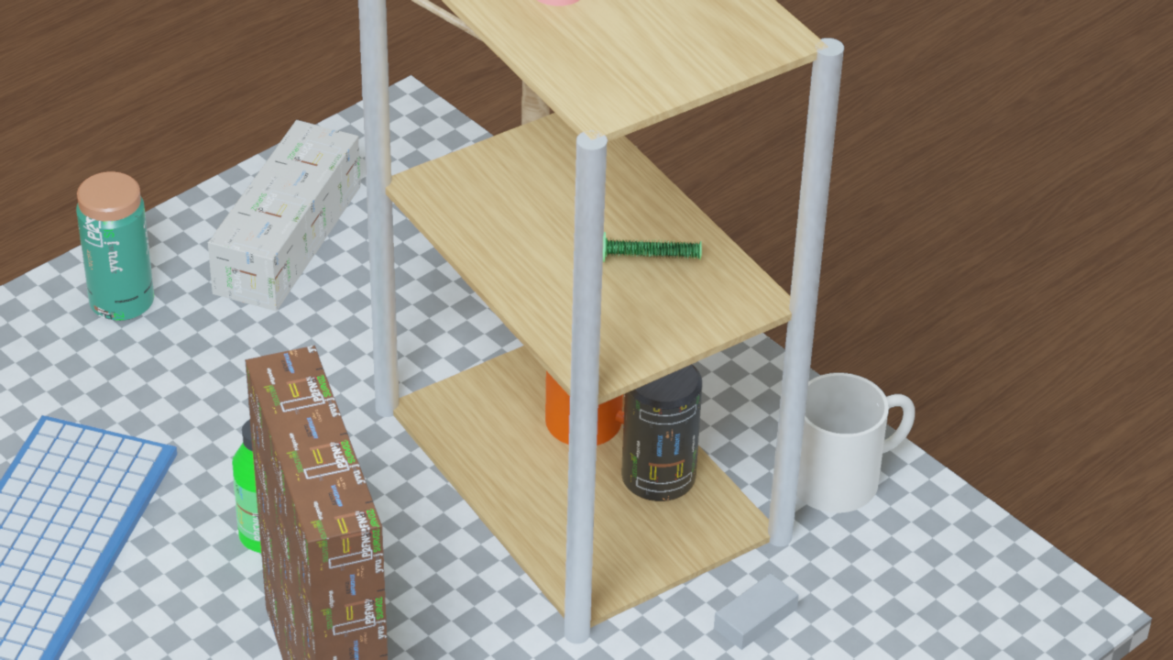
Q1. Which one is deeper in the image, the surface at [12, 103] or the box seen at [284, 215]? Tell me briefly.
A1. The surface at [12, 103] is further away.

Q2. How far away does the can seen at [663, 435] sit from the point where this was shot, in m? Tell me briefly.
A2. I'd say 2.38 meters.

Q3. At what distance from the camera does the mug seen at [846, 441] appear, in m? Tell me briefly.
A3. About 2.38 meters from the camera.

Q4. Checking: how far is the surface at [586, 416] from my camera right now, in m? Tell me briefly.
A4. Its depth is about 2.15 meters.

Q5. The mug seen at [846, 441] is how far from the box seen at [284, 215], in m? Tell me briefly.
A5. Around 0.59 meters, point to point.

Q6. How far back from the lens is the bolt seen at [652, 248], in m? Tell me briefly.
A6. Depth: 2.26 meters.

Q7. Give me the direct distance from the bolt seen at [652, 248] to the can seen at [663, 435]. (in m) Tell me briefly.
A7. I'd say 0.19 meters.

